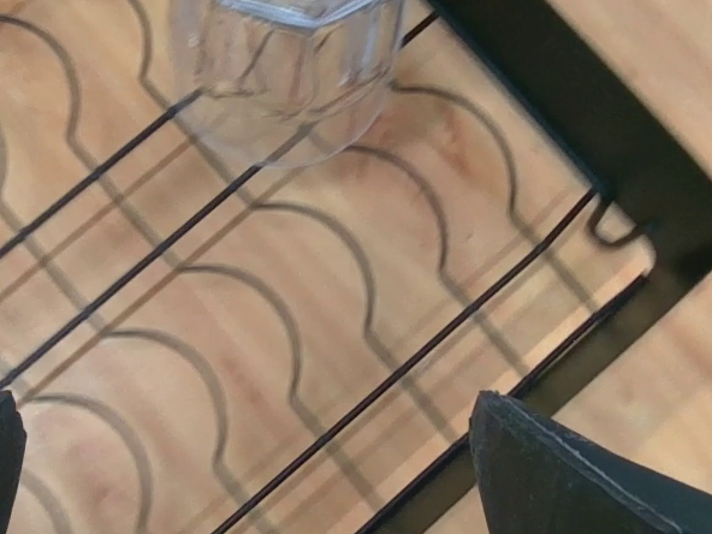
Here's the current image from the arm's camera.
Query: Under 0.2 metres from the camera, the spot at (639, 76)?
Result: No.
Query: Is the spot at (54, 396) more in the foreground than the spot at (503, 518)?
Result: No.
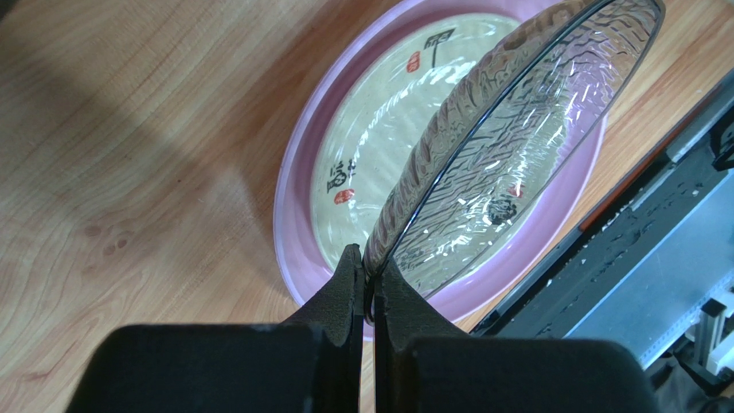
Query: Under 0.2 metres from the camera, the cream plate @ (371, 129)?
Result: Yes.
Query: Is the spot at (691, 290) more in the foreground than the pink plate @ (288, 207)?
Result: No.
